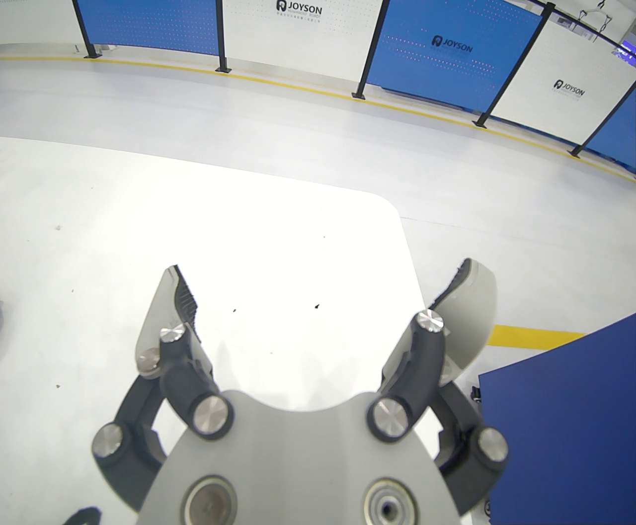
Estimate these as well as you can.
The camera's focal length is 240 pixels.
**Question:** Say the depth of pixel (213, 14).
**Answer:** 2.00m

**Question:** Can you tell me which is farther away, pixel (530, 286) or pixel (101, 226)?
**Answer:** Pixel (530, 286)

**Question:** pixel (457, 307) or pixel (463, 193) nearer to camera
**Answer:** Pixel (457, 307)

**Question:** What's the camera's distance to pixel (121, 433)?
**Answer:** 0.06m

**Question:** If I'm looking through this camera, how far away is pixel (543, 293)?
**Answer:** 1.25m

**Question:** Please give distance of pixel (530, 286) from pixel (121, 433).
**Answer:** 1.80m

